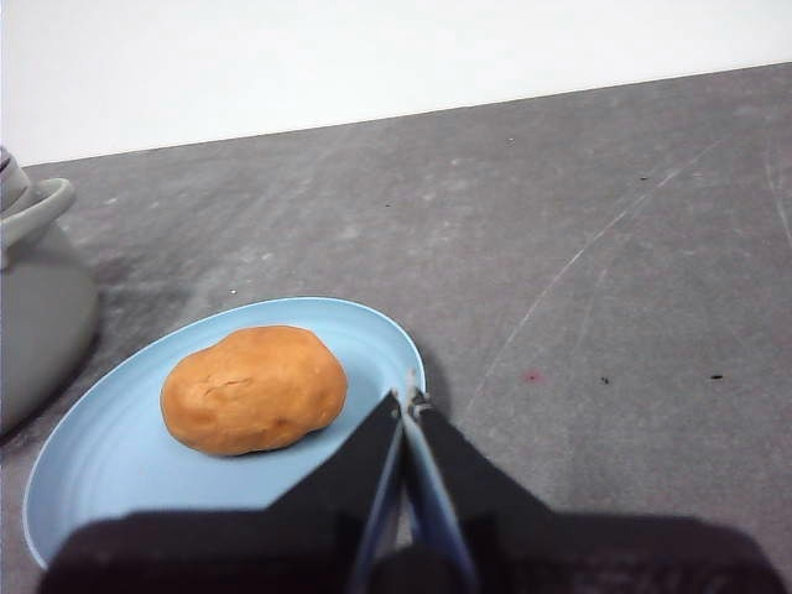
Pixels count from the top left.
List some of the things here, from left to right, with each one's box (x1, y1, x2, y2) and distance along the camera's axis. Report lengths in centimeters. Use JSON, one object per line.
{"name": "gray pot", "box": [0, 150, 97, 433], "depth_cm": 33.6}
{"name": "light blue plate", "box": [24, 297, 424, 567], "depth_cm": 29.8}

